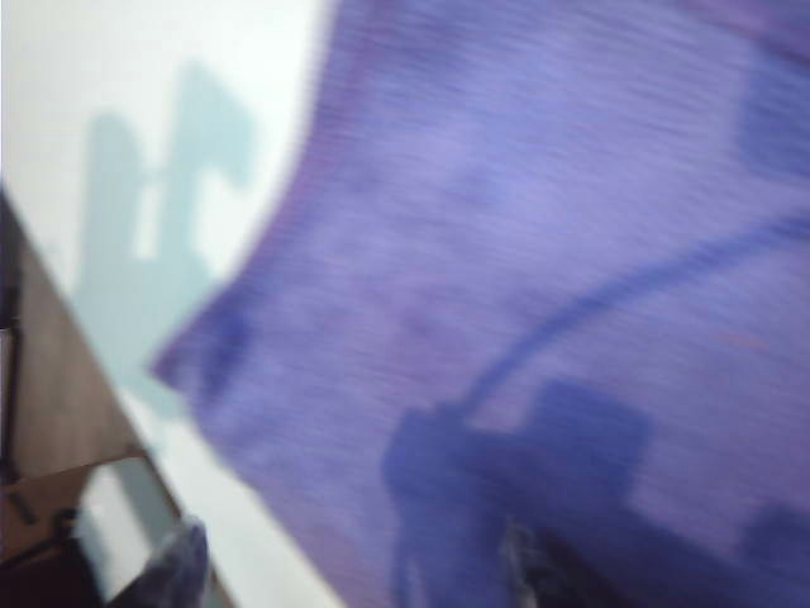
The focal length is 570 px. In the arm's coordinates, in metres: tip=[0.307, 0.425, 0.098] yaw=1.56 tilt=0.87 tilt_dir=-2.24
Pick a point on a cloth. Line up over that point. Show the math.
Cloth: pixel (532, 291)
Where the gripper would land: (495, 469)
Error right in the image ~ 0.008 m
Error up in the image ~ 0.038 m
Image right, in the arm's axes = (cos(yaw), sin(yaw)) = (cos(1.56), sin(1.56)) = (0.011, 1.000)
Image up, in the arm's axes = (-sin(yaw), cos(yaw)) = (-1.000, 0.011)
Move = error right * image right + error up * image up = 0.008 * (0.011, 1.000) + 0.038 * (-1.000, 0.011) = (-0.038, 0.008) m
New position = tip + move = (0.307, 0.425) + (-0.038, 0.008) = (0.269, 0.433) m
Length of the move = sqrt((-0.038)**2 + 0.008**2) = 0.039 m
Lined up before moving (within 0.02 m)? 0.039 >= 0.02, so no
